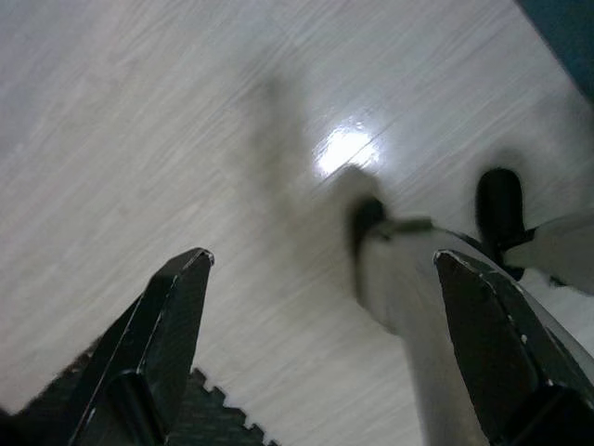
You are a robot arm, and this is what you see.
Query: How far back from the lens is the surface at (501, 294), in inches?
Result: The surface at (501, 294) sits about 3.2 inches away.
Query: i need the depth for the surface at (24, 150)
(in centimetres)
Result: 62.9 centimetres.
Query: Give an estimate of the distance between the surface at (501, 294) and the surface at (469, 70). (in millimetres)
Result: Straight line: 563 millimetres.
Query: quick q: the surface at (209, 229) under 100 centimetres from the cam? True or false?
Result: true
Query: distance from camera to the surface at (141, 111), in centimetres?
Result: 59.6 centimetres, roughly.
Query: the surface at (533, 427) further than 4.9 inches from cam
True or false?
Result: false
